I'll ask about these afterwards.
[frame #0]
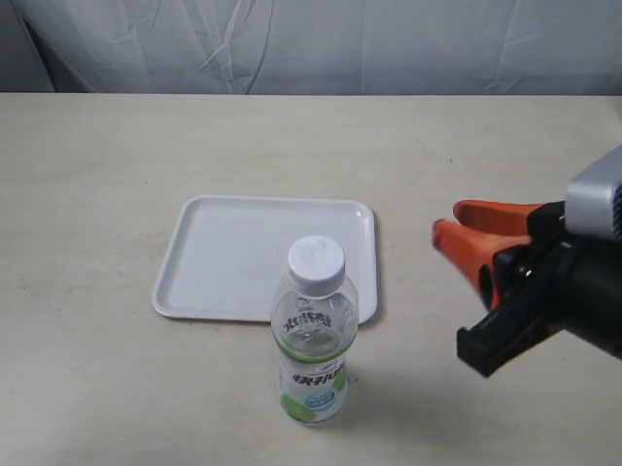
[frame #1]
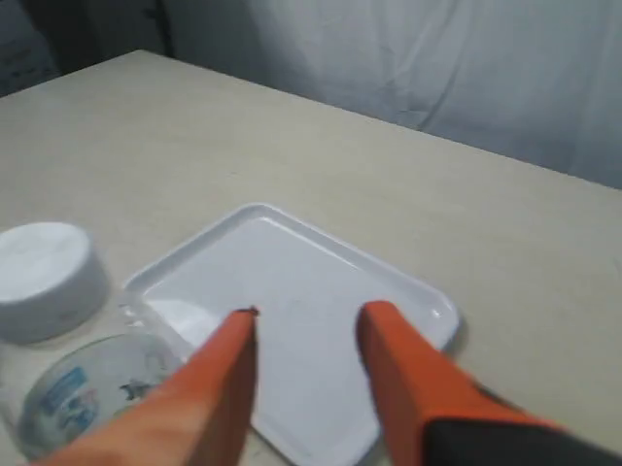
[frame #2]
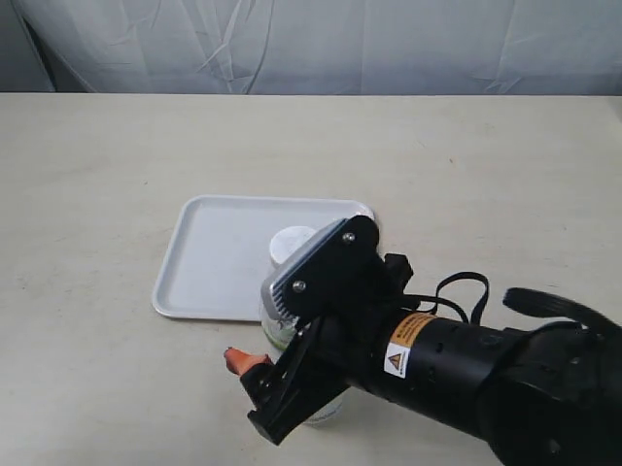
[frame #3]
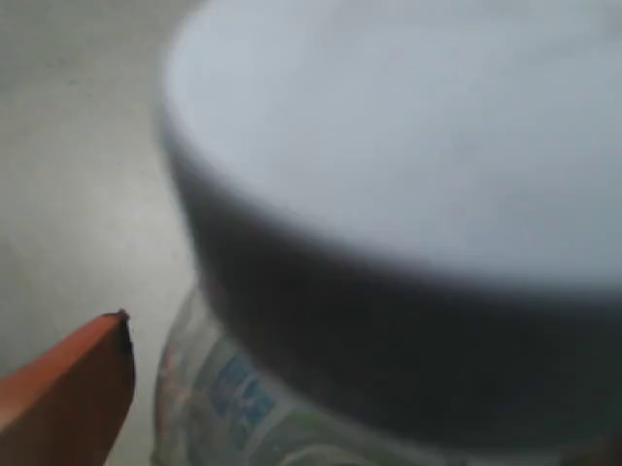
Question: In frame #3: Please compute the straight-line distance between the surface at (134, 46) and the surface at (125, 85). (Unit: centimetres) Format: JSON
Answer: {"value_cm": 5.4}

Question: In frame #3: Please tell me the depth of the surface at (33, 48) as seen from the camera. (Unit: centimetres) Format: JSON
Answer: {"value_cm": 40.0}

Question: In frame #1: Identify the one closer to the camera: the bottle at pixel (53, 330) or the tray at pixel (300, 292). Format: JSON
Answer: {"value": "bottle"}

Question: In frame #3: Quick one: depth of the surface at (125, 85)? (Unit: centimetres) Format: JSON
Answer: {"value_cm": 37.4}

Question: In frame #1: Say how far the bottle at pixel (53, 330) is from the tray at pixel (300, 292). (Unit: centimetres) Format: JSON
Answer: {"value_cm": 29.7}

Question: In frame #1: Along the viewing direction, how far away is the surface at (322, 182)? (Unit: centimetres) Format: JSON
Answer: {"value_cm": 59.1}

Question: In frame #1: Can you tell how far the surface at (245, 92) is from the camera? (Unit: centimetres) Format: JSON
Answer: {"value_cm": 80.8}

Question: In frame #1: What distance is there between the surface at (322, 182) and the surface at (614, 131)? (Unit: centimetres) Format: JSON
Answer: {"value_cm": 36.1}

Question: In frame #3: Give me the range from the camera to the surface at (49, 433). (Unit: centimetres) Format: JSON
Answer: {"value_cm": 6.8}

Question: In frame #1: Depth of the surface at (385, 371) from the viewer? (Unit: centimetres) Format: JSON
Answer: {"value_cm": 10.2}

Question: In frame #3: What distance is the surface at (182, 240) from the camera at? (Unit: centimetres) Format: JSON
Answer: {"value_cm": 28.6}

